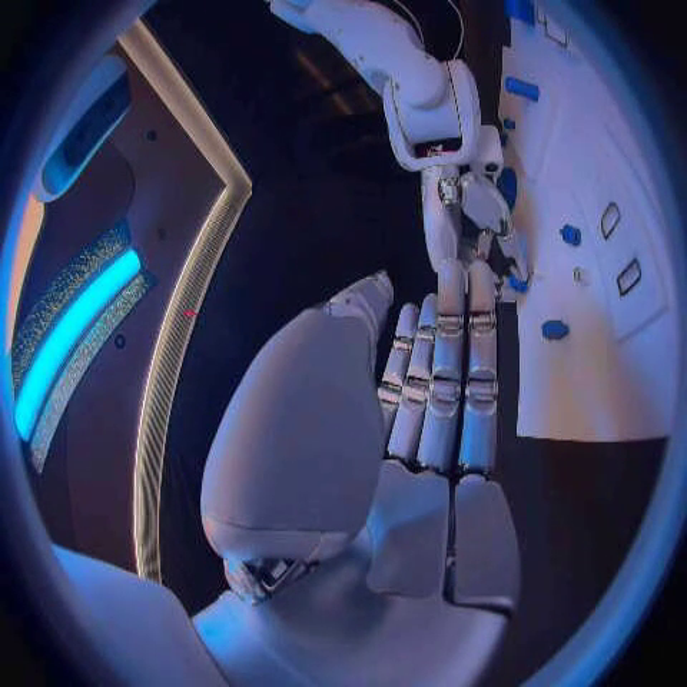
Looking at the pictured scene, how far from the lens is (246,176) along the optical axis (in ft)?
4.259

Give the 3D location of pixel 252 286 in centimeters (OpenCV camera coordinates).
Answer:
(-51.2, -24.7, 96.6)

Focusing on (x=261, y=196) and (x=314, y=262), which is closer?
(x=314, y=262)

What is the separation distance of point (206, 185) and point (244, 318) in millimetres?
957

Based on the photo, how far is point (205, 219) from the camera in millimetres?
1050

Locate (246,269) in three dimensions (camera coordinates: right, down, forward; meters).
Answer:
(-0.589, -0.349, 1.025)

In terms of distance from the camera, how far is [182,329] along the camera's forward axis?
947mm

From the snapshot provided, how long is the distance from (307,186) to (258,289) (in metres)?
0.622

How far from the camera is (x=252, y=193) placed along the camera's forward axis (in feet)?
4.401

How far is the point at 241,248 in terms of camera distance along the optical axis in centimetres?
112.2

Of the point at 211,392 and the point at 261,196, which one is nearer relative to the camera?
the point at 211,392

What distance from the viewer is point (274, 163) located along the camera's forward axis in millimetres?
1230

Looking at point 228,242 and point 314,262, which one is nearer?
point 314,262

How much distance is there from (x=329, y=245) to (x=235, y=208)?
3.346ft

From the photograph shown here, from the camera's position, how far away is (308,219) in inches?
37.97

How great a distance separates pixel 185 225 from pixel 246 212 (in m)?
0.485

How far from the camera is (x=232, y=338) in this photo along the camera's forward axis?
2.978 ft

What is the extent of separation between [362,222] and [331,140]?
72.8 cm

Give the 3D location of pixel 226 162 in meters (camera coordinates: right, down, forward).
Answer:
(-0.942, -1.140, 1.093)

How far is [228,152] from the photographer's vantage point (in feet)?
3.536

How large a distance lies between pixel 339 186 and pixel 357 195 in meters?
0.147
